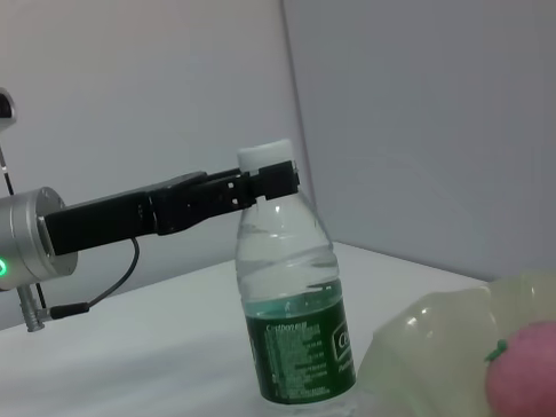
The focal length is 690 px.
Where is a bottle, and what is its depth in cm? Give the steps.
Position in the image: (287, 272)
Endpoints: (249, 330), (345, 315)
Span in the image = sqrt((345 - 249)^2 + (330 - 315)^2) = 97 px
Physical span: about 5.8 cm
Distance = focal length * physical span / span in the image = 690 * 5.8 / 97 = 41.3 cm
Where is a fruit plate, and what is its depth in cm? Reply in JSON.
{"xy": [425, 366], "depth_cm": 43.1}
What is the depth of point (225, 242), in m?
0.87
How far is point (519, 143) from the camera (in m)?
0.55
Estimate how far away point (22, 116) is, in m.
0.76
